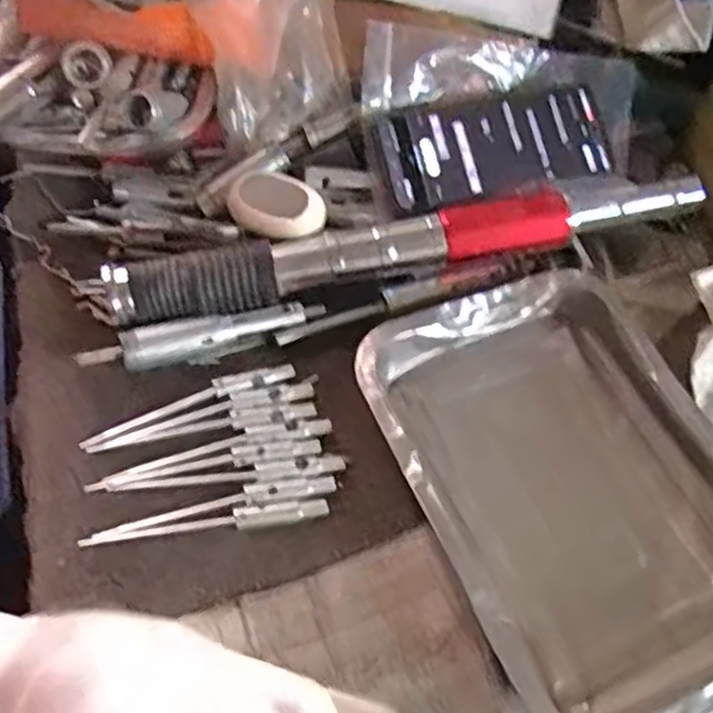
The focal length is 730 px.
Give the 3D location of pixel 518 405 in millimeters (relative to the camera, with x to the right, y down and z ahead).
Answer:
(101, 31, 456)

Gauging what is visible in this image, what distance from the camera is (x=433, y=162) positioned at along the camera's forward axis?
1.656ft

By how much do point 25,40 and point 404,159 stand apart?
1.002 feet

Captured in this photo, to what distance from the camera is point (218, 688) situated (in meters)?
0.183

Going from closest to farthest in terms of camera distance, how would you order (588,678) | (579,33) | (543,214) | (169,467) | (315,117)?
(588,678) → (169,467) → (543,214) → (315,117) → (579,33)

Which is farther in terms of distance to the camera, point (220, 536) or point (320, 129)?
point (320, 129)

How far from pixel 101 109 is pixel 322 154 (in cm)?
15.3

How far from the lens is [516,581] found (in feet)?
1.290

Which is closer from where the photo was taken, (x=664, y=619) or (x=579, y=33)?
(x=664, y=619)

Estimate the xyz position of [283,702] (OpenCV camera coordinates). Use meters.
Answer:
(-0.019, 0.089, 0.187)

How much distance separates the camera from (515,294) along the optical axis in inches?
18.73

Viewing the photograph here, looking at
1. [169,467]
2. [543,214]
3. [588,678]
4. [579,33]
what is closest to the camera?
[588,678]

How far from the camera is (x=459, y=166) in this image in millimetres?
503

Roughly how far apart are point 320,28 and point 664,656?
46.1 centimetres

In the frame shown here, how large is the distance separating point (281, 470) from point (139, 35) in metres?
0.318

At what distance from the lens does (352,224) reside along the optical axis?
490 mm

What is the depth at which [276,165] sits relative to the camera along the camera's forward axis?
51.0cm

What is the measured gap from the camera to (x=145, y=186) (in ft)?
1.733

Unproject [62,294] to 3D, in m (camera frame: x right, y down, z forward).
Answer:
(-0.194, -0.041, 0.484)

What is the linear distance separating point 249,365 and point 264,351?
14 mm

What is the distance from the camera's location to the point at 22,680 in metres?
0.166

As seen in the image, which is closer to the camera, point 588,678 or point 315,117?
point 588,678

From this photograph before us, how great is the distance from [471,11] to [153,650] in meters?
0.513
